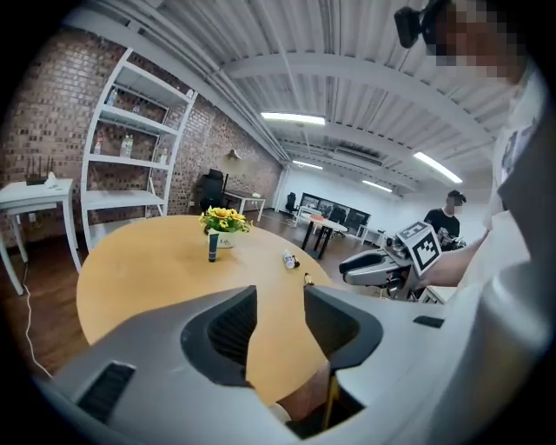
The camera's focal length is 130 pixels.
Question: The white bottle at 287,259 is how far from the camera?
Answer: Somewhere near 59.4 centimeters.

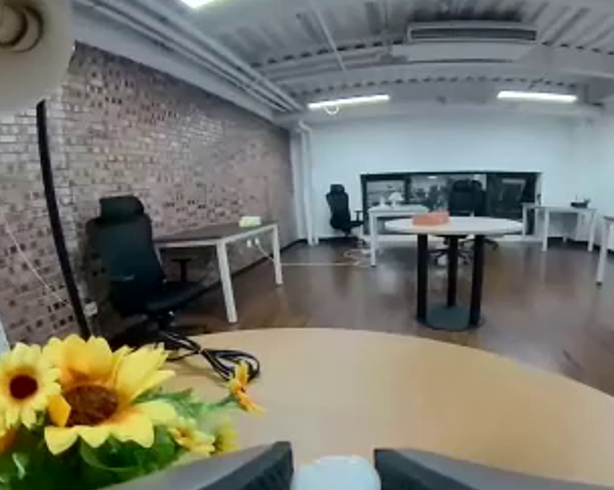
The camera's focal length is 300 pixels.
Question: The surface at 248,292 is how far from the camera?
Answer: Somewhere near 339.3 centimeters.

